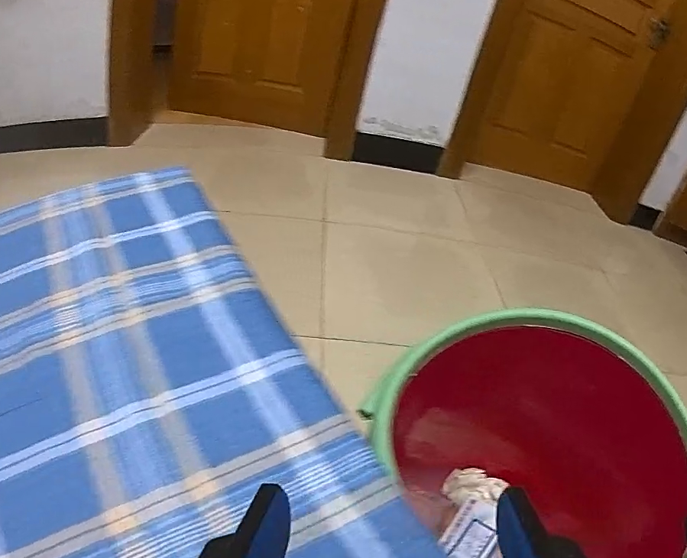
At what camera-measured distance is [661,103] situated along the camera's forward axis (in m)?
1.655

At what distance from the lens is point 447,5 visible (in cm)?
142.7

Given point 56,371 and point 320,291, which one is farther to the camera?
point 320,291

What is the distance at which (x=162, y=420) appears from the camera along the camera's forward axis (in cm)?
20.0

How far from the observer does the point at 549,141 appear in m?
1.971

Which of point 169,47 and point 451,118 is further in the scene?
point 169,47

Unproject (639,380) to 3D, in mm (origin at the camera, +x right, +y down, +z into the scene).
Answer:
(229, 70, 307)

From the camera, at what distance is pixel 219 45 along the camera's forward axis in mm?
1815

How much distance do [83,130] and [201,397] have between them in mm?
1884

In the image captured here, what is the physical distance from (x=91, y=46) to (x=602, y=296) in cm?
205.7

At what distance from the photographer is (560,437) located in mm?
384

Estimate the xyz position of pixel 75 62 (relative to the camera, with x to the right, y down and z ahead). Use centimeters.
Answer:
(-104.2, -88.7, 147.2)

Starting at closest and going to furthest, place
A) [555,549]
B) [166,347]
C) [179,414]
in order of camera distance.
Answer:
[555,549]
[179,414]
[166,347]

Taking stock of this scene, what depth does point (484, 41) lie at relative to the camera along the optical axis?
151.1 cm

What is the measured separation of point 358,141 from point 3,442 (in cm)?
170.8

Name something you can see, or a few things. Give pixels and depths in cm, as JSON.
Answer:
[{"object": "blue plaid tablecloth", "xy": [23, 404], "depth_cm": 19.2}]

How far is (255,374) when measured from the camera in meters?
0.230

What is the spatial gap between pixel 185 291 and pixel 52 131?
1.877 metres
